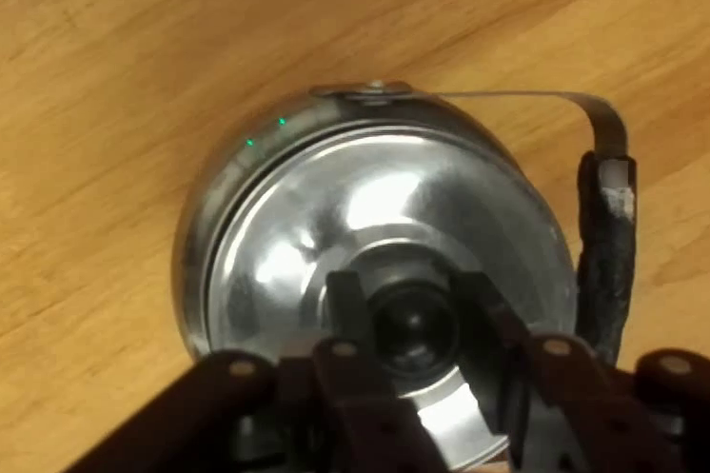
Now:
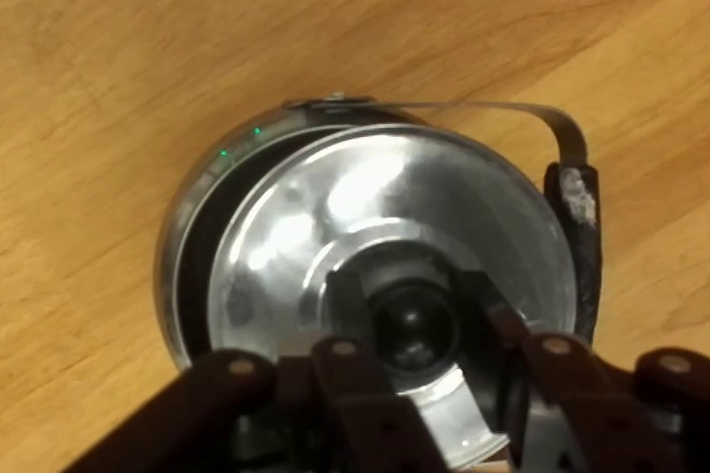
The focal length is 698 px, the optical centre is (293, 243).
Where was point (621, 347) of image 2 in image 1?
hidden
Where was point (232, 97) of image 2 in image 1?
[223, 21]
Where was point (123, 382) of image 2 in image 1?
[98, 327]
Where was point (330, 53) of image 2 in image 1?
out of view
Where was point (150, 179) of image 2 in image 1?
[131, 109]
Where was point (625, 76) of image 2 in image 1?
[638, 17]
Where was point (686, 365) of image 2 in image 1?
on the gripper
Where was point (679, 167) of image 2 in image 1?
[683, 115]
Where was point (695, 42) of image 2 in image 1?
out of view
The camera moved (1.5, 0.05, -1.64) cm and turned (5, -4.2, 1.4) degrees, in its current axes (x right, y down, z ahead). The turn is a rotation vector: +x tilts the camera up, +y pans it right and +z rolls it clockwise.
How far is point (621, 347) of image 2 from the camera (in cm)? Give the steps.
Match in image 1: hidden, so can't triangulate
Depth by eye ≈ 28.2 cm
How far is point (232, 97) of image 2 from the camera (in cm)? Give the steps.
Match in image 1: (223, 21)
Lens distortion: small
Without the rotation = (223, 21) rotated by (-5, 4.2, -1.4) degrees = (271, 88)
Parallax in x = 271 - 232 = 39 px
Pixels from centre = 271 - 293 = -22 px
Depth = (focal length * move right - pixels from centre * move ahead) / parallax = (698 * 1.5 - (-22) * (-1.64)) / 39 = (1047 - 36.08) / 39 = 1010.92 / 39 = 25.9 cm
